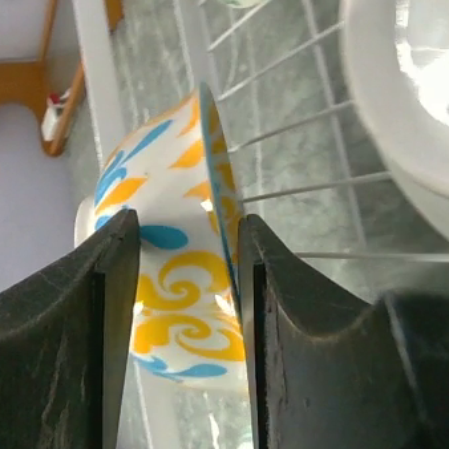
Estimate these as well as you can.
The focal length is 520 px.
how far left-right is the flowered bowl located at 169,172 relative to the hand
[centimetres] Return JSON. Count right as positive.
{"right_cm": -0.9}

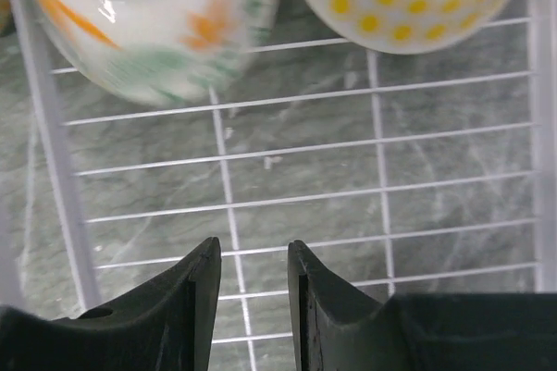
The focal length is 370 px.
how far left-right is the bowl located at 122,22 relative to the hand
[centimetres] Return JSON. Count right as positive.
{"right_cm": -5.9}

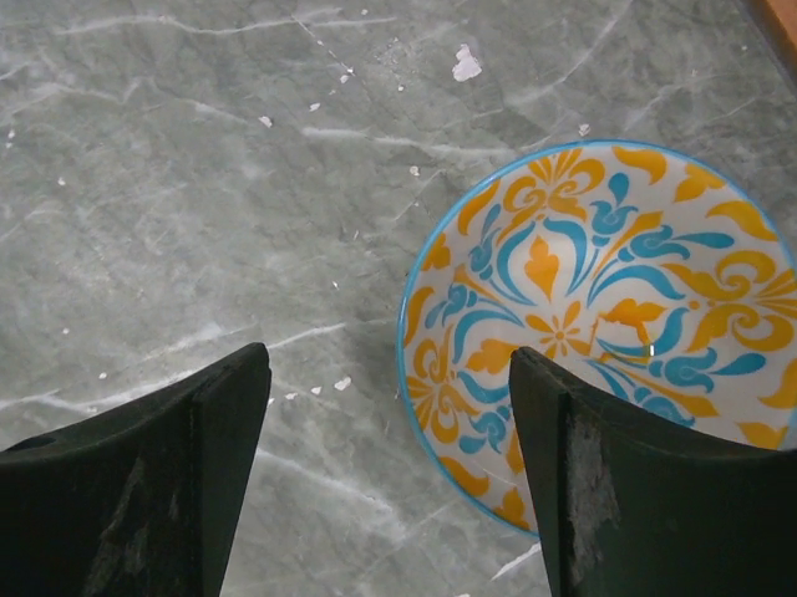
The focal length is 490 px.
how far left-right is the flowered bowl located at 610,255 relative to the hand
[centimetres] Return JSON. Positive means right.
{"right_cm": 7.8}

